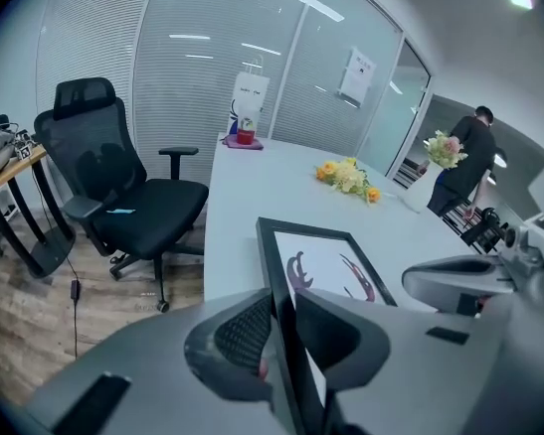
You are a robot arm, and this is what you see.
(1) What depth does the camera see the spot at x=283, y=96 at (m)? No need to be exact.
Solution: 0.97 m
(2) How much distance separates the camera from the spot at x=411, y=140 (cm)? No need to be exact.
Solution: 151 cm
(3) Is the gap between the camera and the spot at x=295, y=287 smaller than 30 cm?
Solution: Yes
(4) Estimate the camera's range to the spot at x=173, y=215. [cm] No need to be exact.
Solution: 59 cm
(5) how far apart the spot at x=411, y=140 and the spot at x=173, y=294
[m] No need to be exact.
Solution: 3.13 m
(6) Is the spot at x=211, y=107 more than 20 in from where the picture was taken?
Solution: Yes
